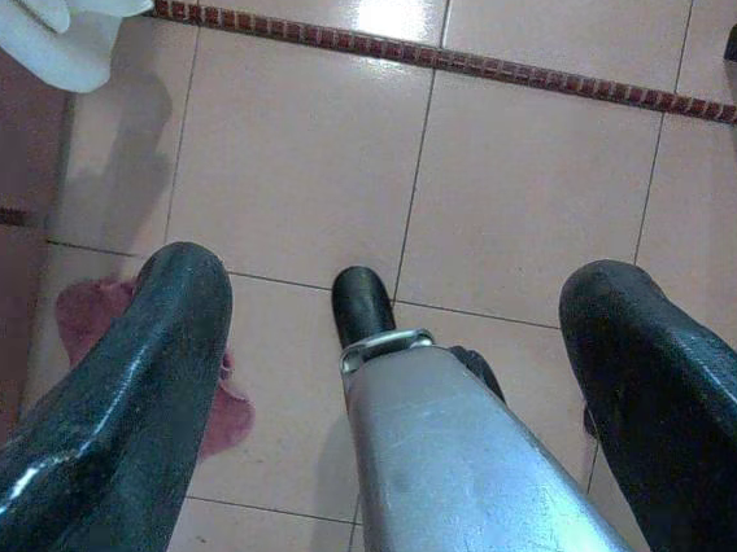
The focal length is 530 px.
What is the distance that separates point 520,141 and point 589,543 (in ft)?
1.945

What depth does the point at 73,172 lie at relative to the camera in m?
0.634

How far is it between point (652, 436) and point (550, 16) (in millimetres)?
675

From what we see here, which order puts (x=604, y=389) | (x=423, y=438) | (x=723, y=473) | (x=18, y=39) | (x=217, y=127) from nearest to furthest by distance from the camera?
1. (x=723, y=473)
2. (x=604, y=389)
3. (x=423, y=438)
4. (x=18, y=39)
5. (x=217, y=127)

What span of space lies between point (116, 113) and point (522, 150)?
1.621 feet

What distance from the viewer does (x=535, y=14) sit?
2.069 ft

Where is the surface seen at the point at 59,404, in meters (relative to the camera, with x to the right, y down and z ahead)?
(-0.035, 0.015, 0.059)

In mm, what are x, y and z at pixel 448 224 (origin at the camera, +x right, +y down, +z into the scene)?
(98, -63, 655)

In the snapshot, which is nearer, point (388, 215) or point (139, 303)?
point (139, 303)

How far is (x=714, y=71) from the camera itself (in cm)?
64.9

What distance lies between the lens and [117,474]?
0.059 m

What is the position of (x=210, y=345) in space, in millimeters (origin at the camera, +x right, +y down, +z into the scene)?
(-26, 11, 86)

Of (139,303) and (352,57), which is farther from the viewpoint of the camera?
(352,57)

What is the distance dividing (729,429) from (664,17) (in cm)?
73.2

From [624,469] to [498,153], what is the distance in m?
0.609

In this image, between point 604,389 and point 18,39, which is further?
point 18,39

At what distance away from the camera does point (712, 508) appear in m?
0.062

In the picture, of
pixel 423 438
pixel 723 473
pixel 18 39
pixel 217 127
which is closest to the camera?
pixel 723 473

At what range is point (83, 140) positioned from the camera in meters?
0.632

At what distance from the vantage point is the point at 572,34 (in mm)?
636

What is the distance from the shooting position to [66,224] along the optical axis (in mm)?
638

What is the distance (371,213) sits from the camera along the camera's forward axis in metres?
0.648

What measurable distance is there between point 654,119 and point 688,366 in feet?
2.312
